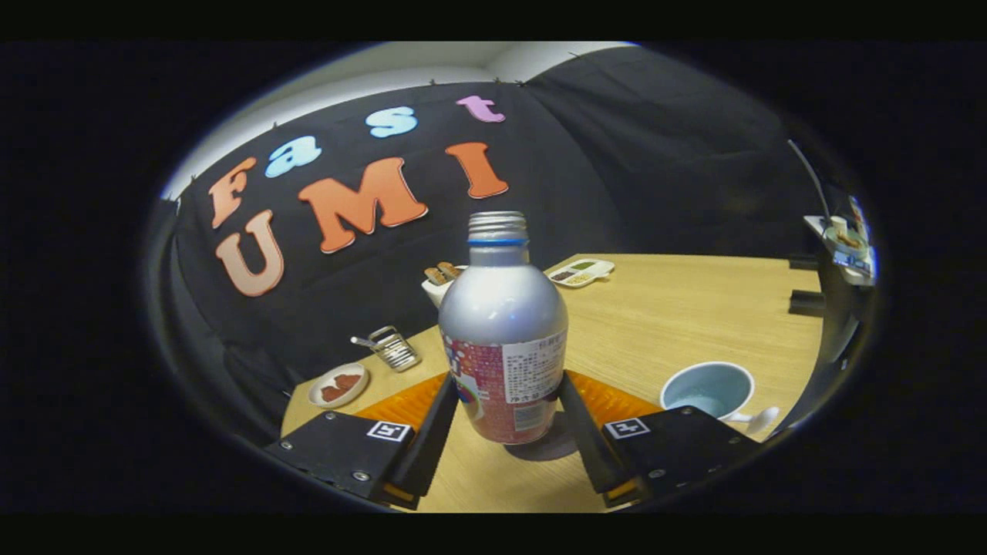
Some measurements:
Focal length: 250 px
**Question:** need width of the silver bottle
**Answer:** Roughly 5.6 centimetres

